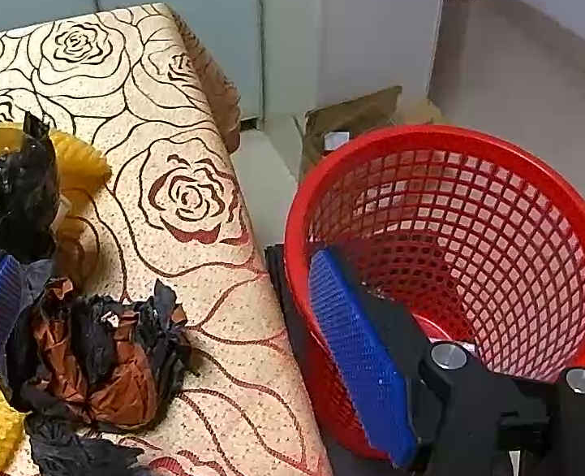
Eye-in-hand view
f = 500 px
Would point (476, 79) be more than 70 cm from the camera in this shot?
Yes
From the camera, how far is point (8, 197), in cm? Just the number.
16.7
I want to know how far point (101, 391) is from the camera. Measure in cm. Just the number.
17.3
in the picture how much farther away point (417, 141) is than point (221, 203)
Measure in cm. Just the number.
6.2
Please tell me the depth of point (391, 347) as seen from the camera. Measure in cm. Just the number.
8.8
